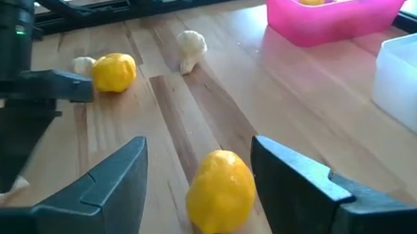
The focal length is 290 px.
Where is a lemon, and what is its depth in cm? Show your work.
Pixel: (221, 190)
Endpoints: (192, 180), (251, 209)
Span in the image = √((251 − 192)² + (209 − 180)²) = 66 px
Actual span ≈ 4.8 cm
Depth = focal length × actual span / span in the image = 290 × 4.8 / 66 = 21.1 cm
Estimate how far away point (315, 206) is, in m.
0.07
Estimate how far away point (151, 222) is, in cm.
23.6
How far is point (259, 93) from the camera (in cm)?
35.8
